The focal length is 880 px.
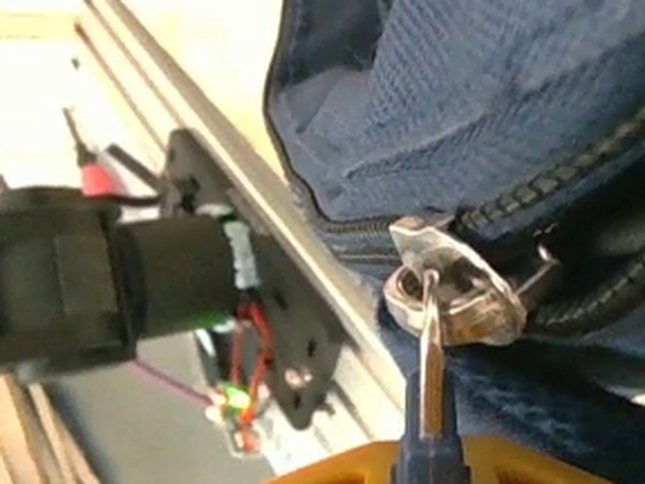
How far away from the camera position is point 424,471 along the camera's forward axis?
0.069m

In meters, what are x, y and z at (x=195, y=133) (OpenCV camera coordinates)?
(-0.074, -0.065, 0.531)

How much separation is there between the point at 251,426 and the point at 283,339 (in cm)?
7.3

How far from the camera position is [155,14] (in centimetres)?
58.4

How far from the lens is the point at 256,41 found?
0.465 metres

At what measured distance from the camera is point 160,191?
582 millimetres

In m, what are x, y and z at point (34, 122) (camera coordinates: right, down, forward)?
(-0.228, -0.098, 0.730)

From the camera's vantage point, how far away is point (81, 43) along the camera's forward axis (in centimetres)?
70.0

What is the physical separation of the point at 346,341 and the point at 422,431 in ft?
1.161

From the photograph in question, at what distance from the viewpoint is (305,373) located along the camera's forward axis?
0.448 meters

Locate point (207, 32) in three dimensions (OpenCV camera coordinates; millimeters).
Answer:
(-67, -123, 517)

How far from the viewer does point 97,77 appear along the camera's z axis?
680mm

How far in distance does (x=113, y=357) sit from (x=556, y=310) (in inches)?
14.31

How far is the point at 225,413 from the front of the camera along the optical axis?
1.691ft

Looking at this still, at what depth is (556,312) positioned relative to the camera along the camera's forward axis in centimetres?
8.4

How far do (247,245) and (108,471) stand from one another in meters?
0.326
